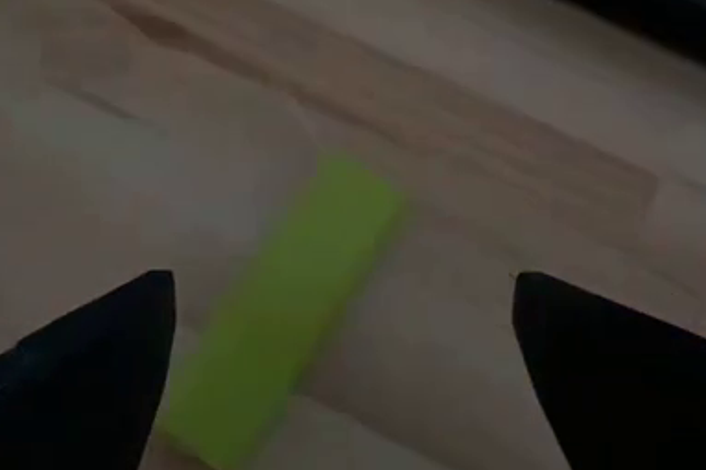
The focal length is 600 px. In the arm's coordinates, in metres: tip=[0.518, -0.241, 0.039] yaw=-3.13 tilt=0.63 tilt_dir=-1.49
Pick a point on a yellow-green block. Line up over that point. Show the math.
Yellow-green block: pixel (286, 310)
Spot straight below the gripper: (345, 303)
Error right in the image: about -0.013 m
Error up in the image: about -0.002 m
Image right, in the arm's axes = (cos(yaw), sin(yaw)) = (cos(-3.13), sin(-3.13)) = (-1.000, -0.012)
Image up, in the arm's axes = (-sin(yaw), cos(yaw)) = (0.012, -1.000)
Move = error right * image right + error up * image up = -0.013 * (-1.000, -0.012) + (-0.002) * (0.012, -1.000) = (0.013, 0.002) m
Goal = tip + move = (0.518, -0.241) + (0.013, 0.002) = (0.531, -0.239) m
Length of the move = sqrt(0.013^2 + 0.002^2) = 0.013 m
Lined up to begin with (within 0.02 m)? 0.013 < 0.02, so yes
